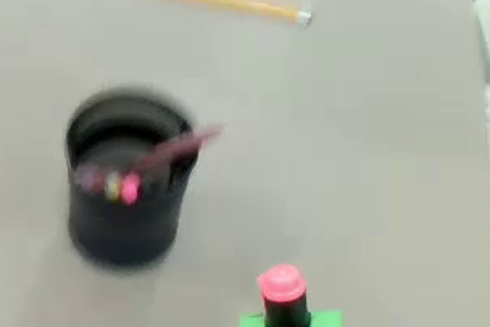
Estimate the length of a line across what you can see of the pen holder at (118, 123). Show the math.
True size ≈ 12.2 cm
Edge pixels: (132, 89), (132, 264)
Apparent size = 264 − 89 = 175 px
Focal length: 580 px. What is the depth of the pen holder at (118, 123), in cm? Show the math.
Depth = focal length × true size ÷ apparent size = 580 × 12.2 ÷ 175 = 40.4 cm
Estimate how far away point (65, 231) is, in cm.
41.3
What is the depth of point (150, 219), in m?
0.362
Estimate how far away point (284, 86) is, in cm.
55.5
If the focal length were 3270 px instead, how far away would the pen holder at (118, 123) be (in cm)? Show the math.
Depth = focal length × true size ÷ apparent size = 3270 × 12.2 ÷ 175 = 228.0 cm
